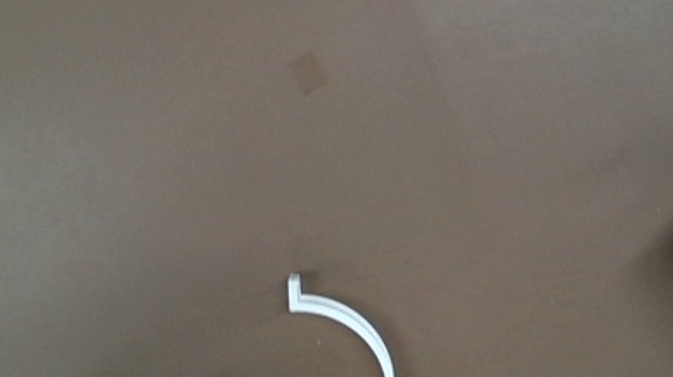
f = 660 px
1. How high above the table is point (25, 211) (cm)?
Approximately 0.0 centimetres
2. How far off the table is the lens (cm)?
Approximately 53.8 centimetres
